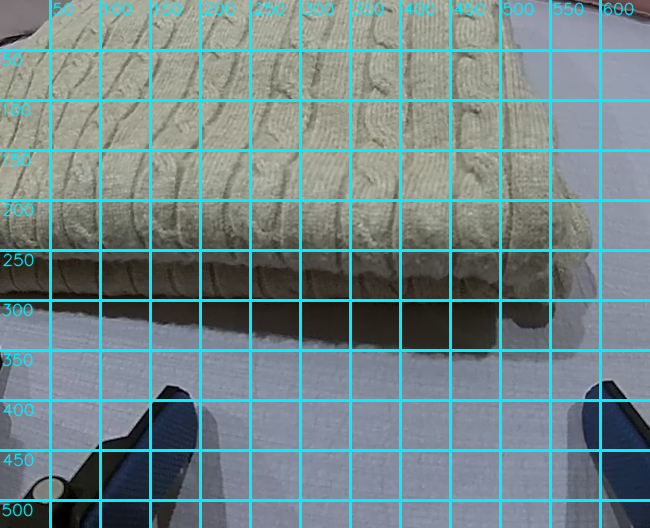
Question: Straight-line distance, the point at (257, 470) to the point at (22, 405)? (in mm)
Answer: 84

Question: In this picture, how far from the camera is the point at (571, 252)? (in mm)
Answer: 107

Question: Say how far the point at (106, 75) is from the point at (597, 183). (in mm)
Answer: 184

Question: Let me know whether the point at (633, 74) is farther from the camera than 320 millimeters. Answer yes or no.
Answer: no

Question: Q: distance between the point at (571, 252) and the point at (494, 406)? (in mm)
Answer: 45

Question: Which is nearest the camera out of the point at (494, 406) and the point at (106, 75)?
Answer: point at (494, 406)

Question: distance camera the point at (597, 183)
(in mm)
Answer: 152

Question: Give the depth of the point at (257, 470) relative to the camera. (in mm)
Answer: 108

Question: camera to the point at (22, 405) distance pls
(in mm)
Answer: 123

